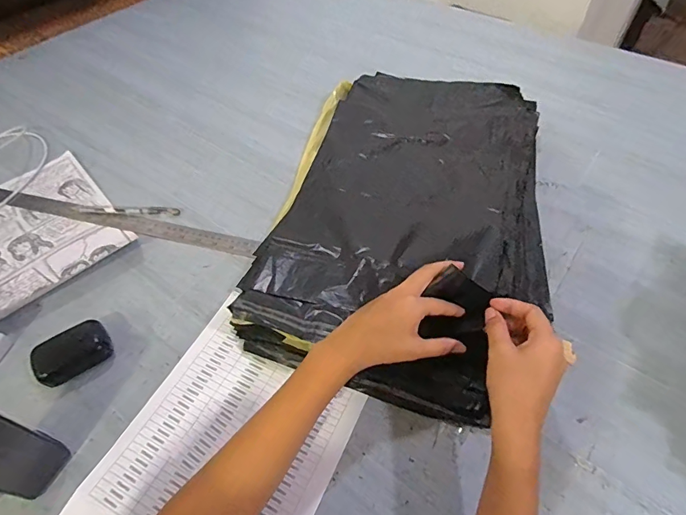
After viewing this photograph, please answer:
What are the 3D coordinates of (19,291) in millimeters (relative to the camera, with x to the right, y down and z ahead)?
(-424, 45, 546)

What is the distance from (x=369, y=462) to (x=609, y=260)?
0.41 metres

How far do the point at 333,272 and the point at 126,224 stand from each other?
33.8 centimetres

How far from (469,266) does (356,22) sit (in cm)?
95.2

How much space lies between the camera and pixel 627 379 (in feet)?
1.46

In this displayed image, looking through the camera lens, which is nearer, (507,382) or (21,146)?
(507,382)

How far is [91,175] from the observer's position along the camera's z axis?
69.1cm

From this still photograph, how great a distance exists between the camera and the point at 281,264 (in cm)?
51.1

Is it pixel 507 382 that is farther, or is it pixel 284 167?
pixel 284 167

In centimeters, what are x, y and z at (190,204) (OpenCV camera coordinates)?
(-23.2, -8.0, 63.8)

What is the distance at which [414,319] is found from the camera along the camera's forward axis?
39.5 cm

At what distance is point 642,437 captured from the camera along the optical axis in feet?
1.36

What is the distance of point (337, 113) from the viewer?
2.366 ft

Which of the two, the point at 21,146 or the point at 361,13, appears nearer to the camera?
the point at 21,146

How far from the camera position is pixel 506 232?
1.693ft

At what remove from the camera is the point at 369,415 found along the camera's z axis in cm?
43.5

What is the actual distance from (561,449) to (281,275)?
344 millimetres

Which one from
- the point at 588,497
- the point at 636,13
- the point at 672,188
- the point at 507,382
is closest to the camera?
the point at 507,382

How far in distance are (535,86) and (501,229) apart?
45.4 centimetres

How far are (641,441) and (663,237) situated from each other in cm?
30.2

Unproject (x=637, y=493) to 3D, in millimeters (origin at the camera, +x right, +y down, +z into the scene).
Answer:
(271, 218, 386)

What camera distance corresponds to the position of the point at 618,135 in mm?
722

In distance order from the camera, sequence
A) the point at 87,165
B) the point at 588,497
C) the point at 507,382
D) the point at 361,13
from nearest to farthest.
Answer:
1. the point at 507,382
2. the point at 588,497
3. the point at 87,165
4. the point at 361,13
